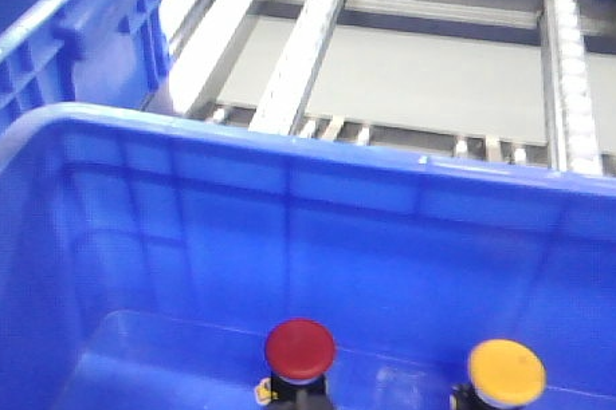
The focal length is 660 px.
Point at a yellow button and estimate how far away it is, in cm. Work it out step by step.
Location: (506, 371)
Opposite edges: (469, 373), (545, 373)
Span in pixels = 545 - 469 = 76 px
Real span ≈ 3.7 cm
Depth = focal length · real span / span in pixels = 660 · 3.7 / 76 = 32.1 cm
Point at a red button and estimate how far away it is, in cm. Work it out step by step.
Location: (299, 345)
Opposite edges: (266, 349), (334, 349)
Span in pixels = 334 - 266 = 68 px
Real span ≈ 3.6 cm
Depth = focal length · real span / span in pixels = 660 · 3.6 / 68 = 34.9 cm
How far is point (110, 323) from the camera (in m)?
0.44
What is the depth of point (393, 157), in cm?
31.9
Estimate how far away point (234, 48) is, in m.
0.72
